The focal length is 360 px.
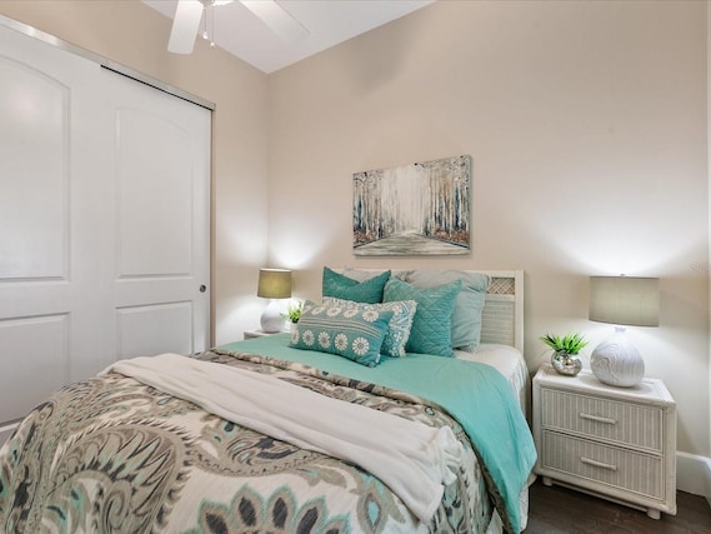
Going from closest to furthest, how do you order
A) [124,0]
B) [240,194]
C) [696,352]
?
[696,352] < [124,0] < [240,194]

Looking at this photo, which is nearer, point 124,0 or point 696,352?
point 696,352

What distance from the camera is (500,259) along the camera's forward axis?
2390 millimetres

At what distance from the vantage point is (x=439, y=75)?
2.60m

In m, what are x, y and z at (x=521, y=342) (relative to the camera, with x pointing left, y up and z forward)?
(-1.00, -0.45, 2.24)

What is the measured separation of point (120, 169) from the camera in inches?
94.3

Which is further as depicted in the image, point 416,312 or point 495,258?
point 495,258

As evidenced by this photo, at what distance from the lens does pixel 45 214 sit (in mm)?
2046

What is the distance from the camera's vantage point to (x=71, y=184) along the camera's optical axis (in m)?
2.15

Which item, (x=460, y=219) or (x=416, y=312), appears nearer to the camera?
(x=416, y=312)

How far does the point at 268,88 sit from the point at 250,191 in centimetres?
106

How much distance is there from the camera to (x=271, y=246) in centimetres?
348

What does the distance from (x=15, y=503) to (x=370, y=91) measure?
305 cm

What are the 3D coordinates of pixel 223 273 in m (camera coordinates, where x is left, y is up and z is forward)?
(1.14, -0.05, 3.07)

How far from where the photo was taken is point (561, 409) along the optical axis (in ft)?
6.16

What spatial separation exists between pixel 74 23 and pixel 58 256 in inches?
56.5

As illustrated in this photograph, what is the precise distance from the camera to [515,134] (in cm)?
234

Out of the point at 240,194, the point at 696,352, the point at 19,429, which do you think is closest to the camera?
the point at 19,429

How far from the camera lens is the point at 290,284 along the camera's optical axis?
3.16 m

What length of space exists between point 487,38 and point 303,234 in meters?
1.99

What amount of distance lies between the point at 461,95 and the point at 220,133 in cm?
195

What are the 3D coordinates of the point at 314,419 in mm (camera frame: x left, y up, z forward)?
(117, -423, 1004)

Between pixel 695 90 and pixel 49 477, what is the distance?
124 inches
